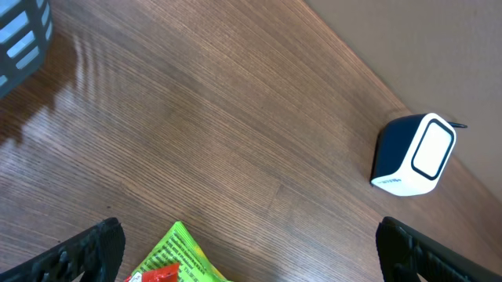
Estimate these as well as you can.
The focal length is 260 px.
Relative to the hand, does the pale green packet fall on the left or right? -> left
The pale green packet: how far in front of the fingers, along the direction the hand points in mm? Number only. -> 94
